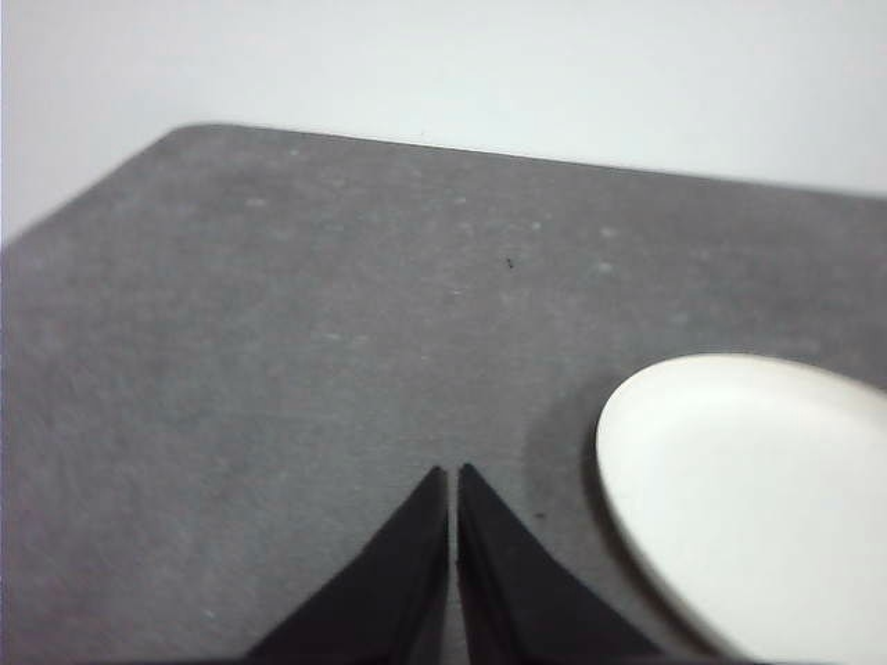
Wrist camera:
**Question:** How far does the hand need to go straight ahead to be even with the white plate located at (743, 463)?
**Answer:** around 165 millimetres

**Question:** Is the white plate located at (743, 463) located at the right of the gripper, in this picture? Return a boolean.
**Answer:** true

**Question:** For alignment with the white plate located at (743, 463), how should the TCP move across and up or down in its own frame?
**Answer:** 142 millimetres to the right, 98 millimetres down

